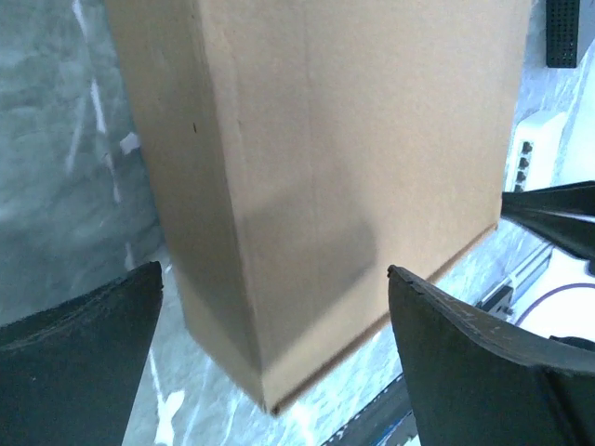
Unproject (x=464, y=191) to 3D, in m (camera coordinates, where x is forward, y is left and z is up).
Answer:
(0.191, -0.079, 0.015)

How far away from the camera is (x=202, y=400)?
0.203 metres

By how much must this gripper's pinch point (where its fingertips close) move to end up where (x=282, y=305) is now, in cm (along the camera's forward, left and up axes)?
(-2.8, -0.4, -0.6)

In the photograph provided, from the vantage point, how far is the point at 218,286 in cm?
12.9

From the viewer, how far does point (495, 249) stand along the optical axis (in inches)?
18.02

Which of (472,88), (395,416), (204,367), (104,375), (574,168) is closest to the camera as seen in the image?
(104,375)

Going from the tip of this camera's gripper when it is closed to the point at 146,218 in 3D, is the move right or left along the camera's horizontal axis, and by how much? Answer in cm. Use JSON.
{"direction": "left", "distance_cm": 4.9}

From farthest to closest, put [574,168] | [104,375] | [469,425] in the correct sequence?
1. [574,168]
2. [104,375]
3. [469,425]

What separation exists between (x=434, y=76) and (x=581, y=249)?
0.146 meters

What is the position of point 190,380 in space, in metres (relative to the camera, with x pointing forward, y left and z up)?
(0.193, 0.052, -0.077)

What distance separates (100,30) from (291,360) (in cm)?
12.3

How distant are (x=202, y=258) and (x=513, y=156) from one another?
37.2cm

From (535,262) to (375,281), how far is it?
0.567 meters

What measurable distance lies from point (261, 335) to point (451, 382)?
0.054 meters

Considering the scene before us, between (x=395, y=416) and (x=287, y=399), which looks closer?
(x=287, y=399)

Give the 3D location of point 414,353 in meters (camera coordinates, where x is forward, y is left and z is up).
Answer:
(0.118, -0.034, -0.038)

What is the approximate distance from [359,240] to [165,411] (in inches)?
5.07

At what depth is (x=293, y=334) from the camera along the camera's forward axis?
13.0 centimetres

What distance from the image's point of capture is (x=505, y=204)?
9.83 inches

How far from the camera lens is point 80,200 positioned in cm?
13.4

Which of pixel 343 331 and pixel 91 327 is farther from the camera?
pixel 343 331

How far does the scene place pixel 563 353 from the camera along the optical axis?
2.89 inches

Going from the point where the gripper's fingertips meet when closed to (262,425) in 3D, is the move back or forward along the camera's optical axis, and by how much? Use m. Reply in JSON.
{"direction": "forward", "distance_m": 0.097}

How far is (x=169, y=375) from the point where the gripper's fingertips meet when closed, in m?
0.080

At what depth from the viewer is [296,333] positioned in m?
0.131

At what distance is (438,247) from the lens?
0.190m

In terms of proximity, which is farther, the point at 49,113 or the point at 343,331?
the point at 343,331
